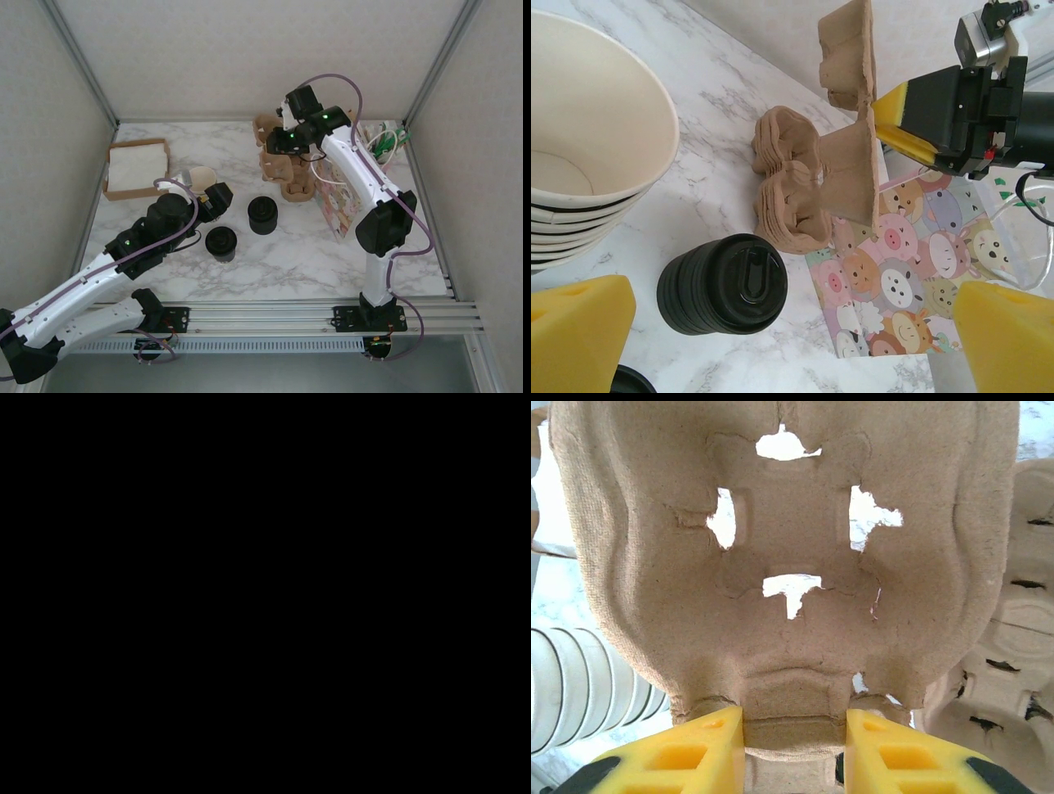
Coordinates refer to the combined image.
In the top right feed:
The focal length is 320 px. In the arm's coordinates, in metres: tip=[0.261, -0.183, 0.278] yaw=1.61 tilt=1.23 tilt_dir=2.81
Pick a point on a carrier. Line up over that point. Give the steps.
Carrier: at (854, 157)
Spot straight below the gripper: (559, 352)
Error right in the image ≈ 0.100 m
Error up in the image ≈ 0.129 m
Image right, in the arm's axes = (cos(yaw), sin(yaw)) = (cos(1.61), sin(1.61)) = (-0.039, 0.999)
Image up, in the arm's axes = (-sin(yaw), cos(yaw)) = (-0.999, -0.039)
Move = error right · image right + error up · image up = 0.100 · (-0.039, 0.999) + 0.129 · (-0.999, -0.039) = (-0.133, 0.095) m
Target = tip + move = (0.261, -0.183) + (-0.133, 0.095) = (0.128, -0.088) m
Distance to move = √((-0.133)² + 0.095²) = 0.163 m
Lined up already (within 0.02 m)? 0.163 ≥ 0.02, so no
